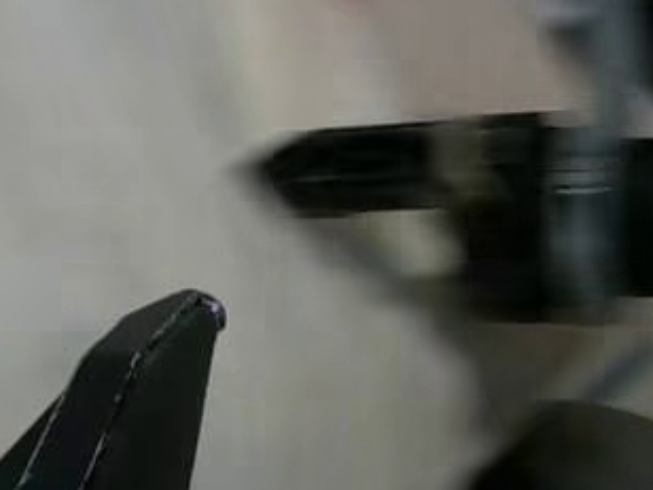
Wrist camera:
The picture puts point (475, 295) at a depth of 26.1 centimeters.
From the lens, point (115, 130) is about 23.7 centimeters away.
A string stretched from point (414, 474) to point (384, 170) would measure 8.7 centimeters.
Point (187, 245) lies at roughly 22.1 centimeters from the camera.
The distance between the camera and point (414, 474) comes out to 22.6 centimeters.
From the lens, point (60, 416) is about 8.1 centimeters away.
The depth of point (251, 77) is 27.5 centimeters.
